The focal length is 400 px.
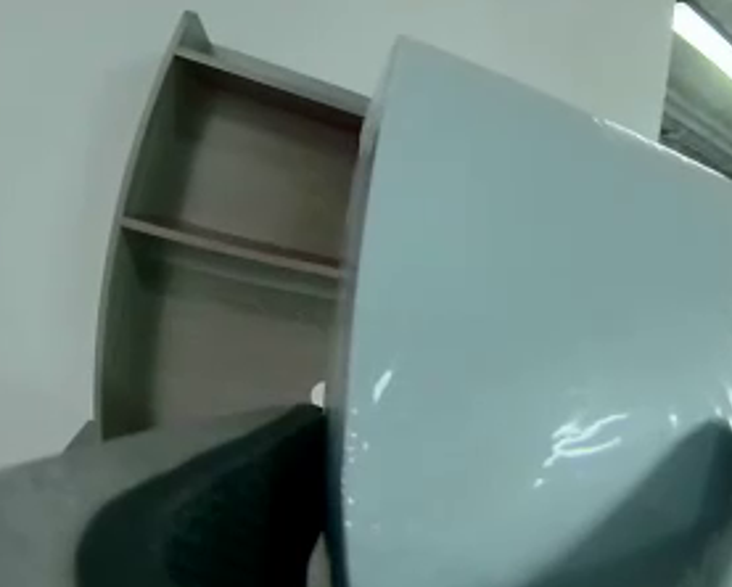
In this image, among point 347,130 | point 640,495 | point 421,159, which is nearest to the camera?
point 640,495

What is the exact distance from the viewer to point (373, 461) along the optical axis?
0.07 m

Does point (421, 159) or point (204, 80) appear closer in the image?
point (421, 159)

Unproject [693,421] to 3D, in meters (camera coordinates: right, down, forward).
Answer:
(0.073, 0.036, 0.073)

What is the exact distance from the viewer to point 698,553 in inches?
2.34

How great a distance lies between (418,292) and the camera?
0.08 meters

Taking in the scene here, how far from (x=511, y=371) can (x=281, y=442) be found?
44mm

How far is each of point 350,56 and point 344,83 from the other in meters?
0.05

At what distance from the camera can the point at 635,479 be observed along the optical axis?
0.219 feet

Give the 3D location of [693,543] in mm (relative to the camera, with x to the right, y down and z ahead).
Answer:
(61, 58, 60)

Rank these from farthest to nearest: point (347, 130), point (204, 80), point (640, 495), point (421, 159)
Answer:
1. point (347, 130)
2. point (204, 80)
3. point (421, 159)
4. point (640, 495)

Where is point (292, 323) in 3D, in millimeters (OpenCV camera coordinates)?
(-118, 49, 692)

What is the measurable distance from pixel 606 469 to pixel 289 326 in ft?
2.12

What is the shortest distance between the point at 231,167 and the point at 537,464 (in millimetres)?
659

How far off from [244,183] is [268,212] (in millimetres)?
57

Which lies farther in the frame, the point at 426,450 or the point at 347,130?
the point at 347,130

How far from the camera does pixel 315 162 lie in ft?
2.15

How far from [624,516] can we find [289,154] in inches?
26.08

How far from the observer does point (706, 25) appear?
1099mm

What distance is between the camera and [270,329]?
27.09 inches

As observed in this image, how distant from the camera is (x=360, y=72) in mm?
640

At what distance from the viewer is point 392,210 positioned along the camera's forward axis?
87 mm

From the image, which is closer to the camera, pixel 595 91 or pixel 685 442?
pixel 685 442
